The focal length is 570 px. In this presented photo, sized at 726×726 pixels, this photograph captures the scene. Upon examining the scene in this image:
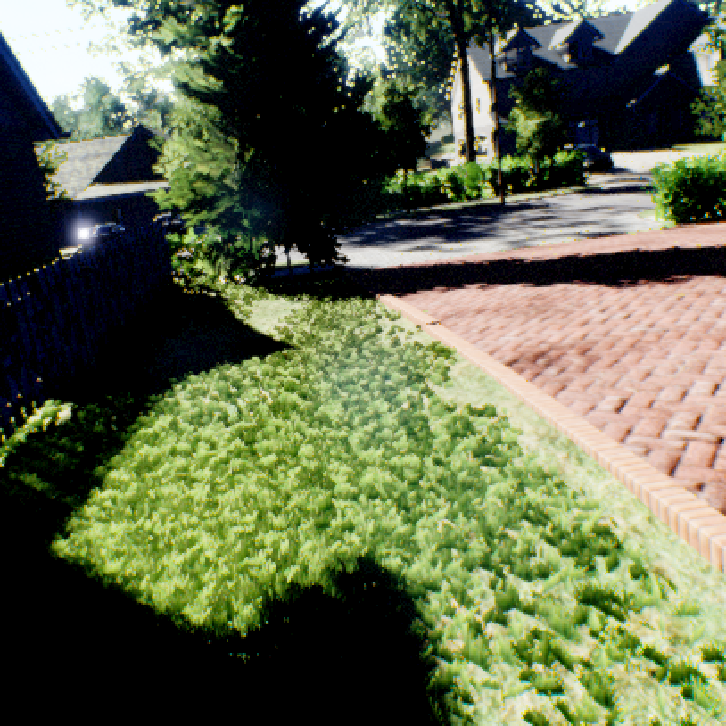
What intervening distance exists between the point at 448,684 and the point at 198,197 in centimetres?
1297

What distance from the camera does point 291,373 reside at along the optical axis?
623cm

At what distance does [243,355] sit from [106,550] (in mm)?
4191

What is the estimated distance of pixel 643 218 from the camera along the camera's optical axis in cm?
1954

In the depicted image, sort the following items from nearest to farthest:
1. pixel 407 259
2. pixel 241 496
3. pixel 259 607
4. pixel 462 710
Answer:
pixel 462 710 → pixel 259 607 → pixel 241 496 → pixel 407 259

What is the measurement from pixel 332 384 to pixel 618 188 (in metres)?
29.0

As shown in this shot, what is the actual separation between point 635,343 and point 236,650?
4.98 metres

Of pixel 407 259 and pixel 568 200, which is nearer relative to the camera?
pixel 407 259

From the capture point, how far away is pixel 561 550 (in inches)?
120

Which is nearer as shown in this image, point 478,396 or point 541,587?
point 541,587

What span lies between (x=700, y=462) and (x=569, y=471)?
2.42 feet

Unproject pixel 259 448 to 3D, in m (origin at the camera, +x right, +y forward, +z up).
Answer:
(-0.79, 4.30, -0.61)

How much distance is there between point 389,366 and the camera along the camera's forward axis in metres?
5.92

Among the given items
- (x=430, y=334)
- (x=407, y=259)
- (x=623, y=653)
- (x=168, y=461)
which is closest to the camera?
(x=623, y=653)

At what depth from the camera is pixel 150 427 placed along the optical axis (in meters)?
4.94

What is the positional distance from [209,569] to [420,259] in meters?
15.7

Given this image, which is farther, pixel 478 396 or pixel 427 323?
pixel 427 323

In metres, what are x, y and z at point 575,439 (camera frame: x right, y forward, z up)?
(1.42, 4.20, -0.49)

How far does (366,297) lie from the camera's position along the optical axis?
11.5 m

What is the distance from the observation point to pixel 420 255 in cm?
1828

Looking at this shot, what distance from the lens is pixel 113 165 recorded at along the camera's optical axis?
38.3 meters

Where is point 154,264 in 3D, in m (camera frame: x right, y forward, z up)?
(-3.86, 10.02, 1.82)

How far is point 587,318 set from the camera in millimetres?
7099
